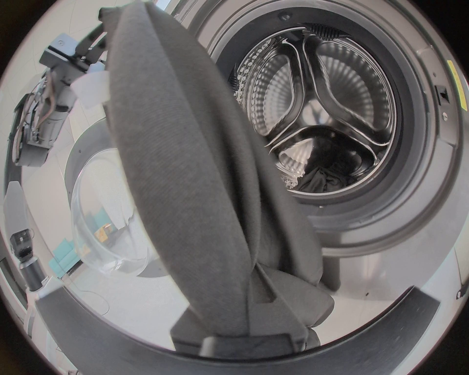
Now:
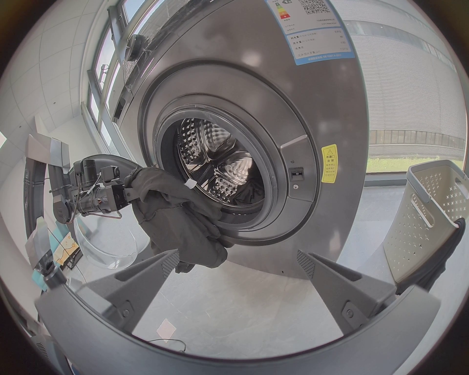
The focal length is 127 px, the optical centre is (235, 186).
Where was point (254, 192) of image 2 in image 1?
[326, 182]
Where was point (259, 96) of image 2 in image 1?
out of view
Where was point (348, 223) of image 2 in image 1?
out of view
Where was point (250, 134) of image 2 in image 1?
moved
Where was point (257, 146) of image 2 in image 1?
moved
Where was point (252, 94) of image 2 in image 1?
out of view
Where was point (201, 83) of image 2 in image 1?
out of view
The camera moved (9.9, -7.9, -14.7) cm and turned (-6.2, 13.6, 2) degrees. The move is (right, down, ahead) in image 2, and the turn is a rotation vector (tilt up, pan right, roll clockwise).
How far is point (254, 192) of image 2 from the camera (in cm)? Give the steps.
Match in image 1: (326, 182)
Lens distortion: too large to triangulate
Depth ≈ 50.2 cm
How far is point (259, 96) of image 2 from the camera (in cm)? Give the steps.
Match in image 1: out of view, so can't triangulate
Depth ≈ 13.1 cm
